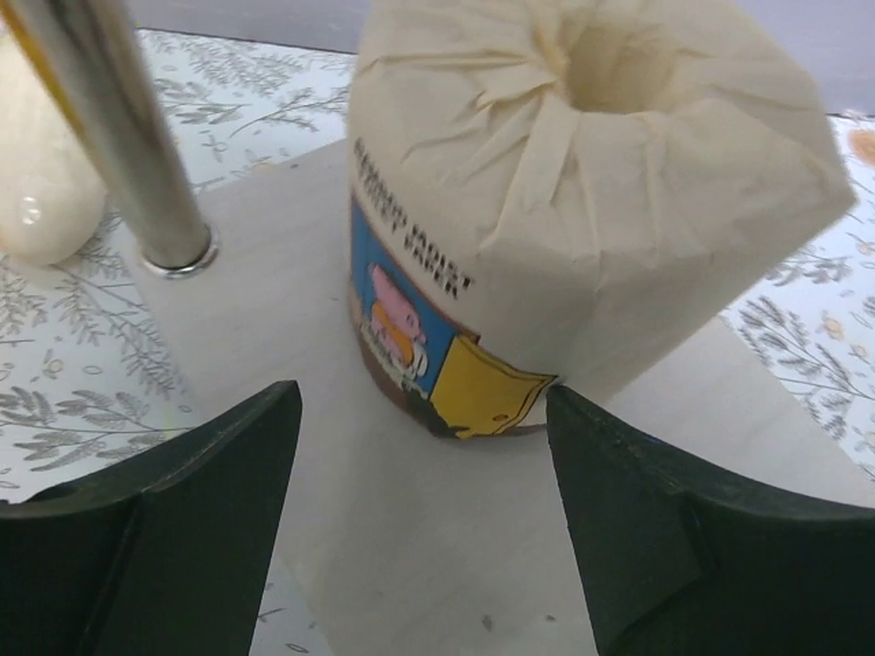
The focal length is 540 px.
<question>fingertips—the metal leg at column 79, row 41 distance?
(A) 294 mm
(B) 186 mm
(C) 75 mm
(D) 118 mm</question>
<answer>D</answer>
